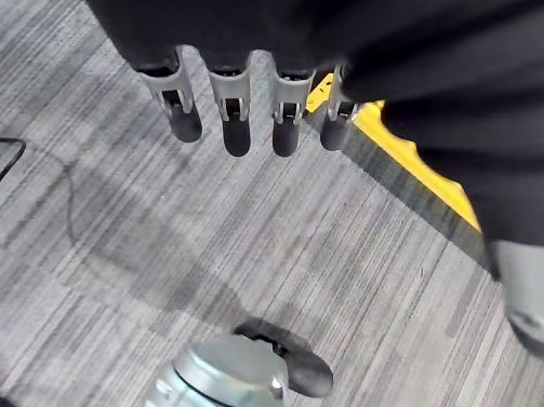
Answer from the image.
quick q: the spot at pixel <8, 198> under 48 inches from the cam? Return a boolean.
true
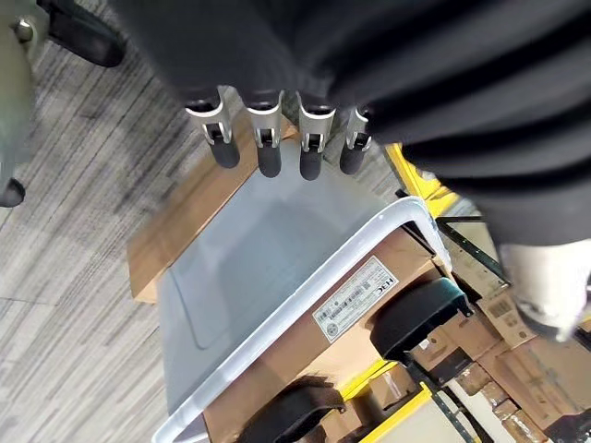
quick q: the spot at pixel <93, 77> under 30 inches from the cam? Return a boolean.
true
